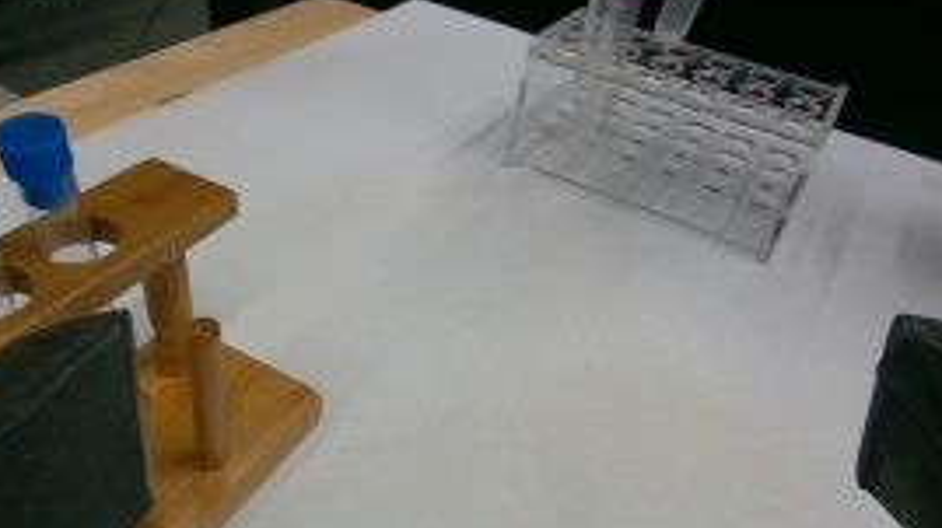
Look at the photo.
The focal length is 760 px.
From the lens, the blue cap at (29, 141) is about 17.8 centimeters away.
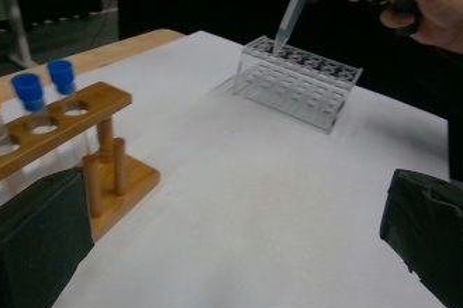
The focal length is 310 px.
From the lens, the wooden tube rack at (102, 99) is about 24.4 centimeters away.
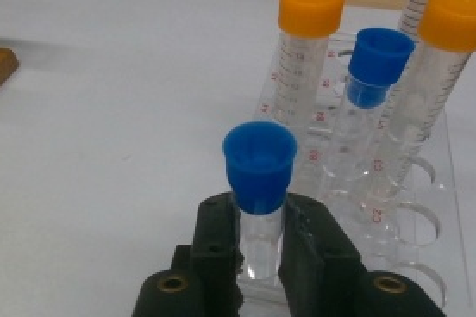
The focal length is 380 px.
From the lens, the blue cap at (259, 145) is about 7.4 centimeters away.
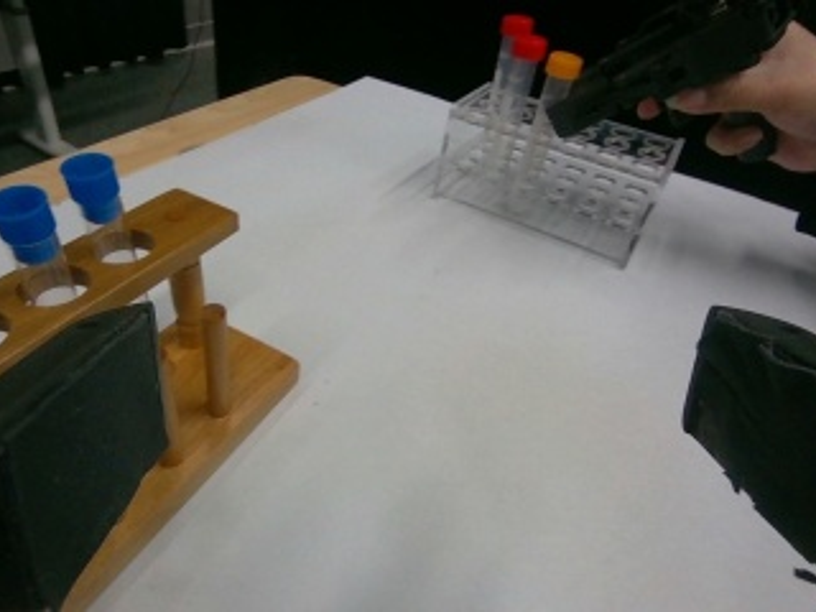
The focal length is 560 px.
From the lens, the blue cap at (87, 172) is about 17.5 centimeters away.
